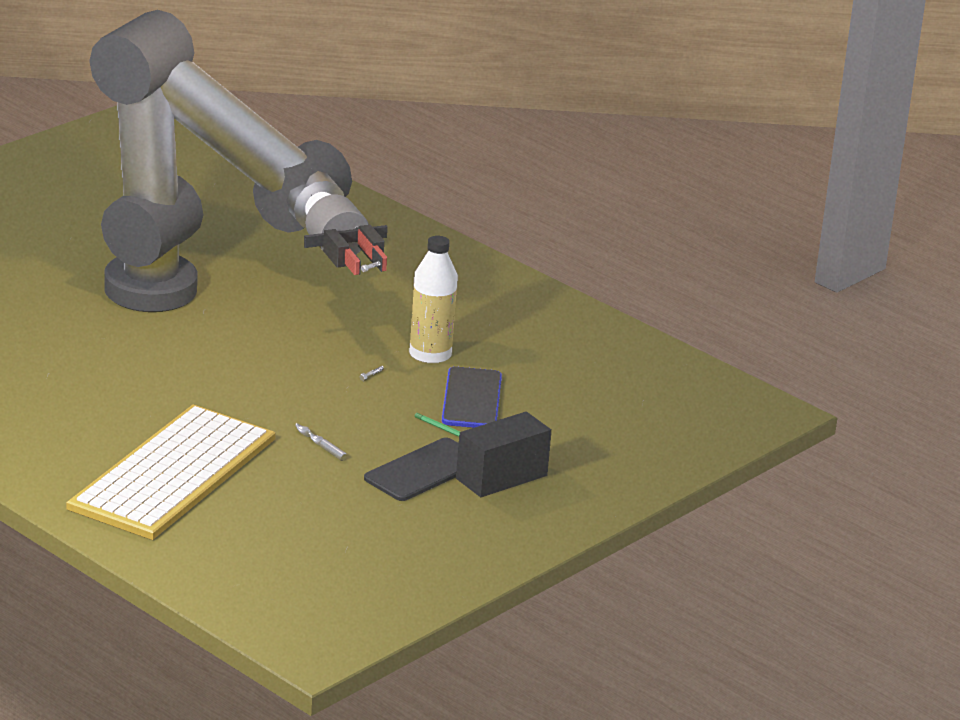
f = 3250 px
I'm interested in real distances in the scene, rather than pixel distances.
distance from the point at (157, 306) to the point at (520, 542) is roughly 75 cm
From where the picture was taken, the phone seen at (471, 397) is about 444 cm away.
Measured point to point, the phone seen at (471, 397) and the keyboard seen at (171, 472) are 47 cm apart.
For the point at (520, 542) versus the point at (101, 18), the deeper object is the point at (101, 18).
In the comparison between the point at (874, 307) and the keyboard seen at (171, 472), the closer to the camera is the keyboard seen at (171, 472).
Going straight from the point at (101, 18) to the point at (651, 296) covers 150 cm.
